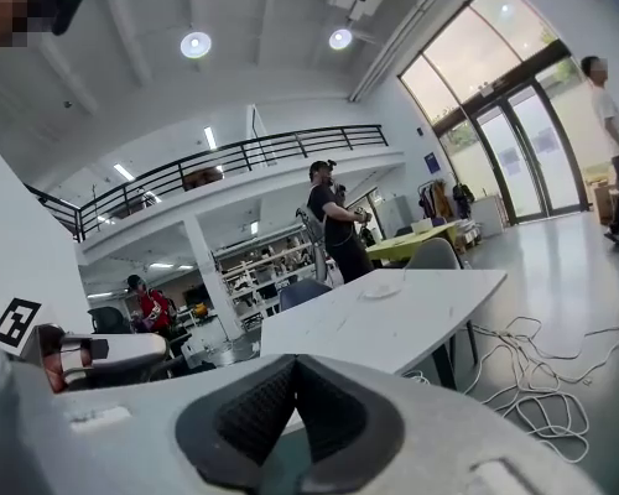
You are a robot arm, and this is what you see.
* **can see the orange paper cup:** N
* **deeper object, the spot at (338, 339) vs the spot at (310, 265):** the spot at (310, 265)
* **can see the table:** Y
